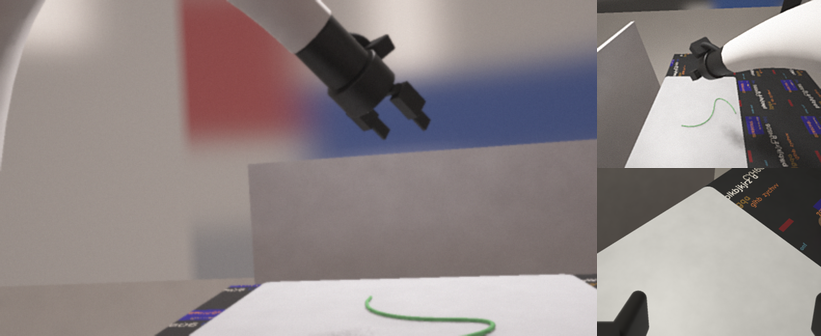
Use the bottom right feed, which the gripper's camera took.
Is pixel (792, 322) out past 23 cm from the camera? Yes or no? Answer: yes
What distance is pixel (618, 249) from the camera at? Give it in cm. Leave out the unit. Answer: 40.9
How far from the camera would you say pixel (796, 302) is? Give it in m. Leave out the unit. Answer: 0.372
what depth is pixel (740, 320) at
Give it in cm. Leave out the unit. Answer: 35.2
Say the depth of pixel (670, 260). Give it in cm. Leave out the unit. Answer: 40.3
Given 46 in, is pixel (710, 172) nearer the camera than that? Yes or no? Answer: yes
